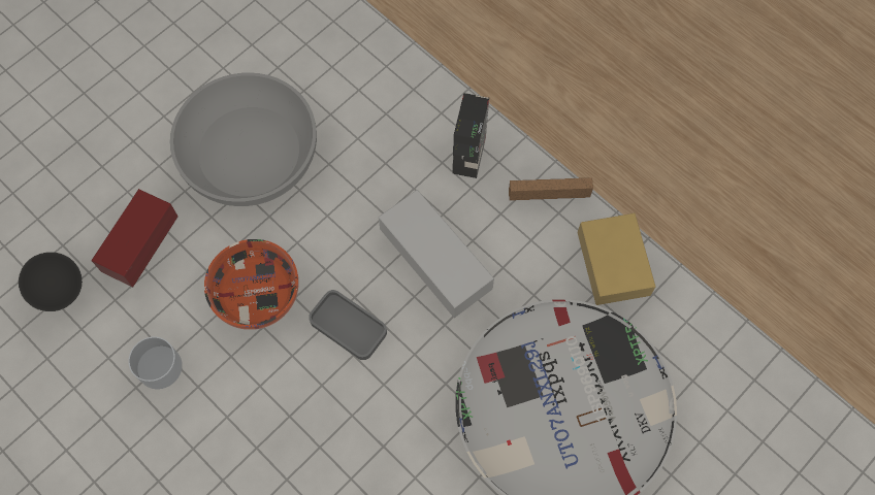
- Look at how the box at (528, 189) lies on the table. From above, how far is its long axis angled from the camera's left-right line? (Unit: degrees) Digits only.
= 2
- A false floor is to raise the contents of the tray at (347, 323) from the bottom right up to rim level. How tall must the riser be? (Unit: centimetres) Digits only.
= 0.8
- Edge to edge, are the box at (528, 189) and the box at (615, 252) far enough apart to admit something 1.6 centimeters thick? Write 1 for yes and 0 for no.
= 1
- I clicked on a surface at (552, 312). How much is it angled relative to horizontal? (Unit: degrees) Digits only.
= 30
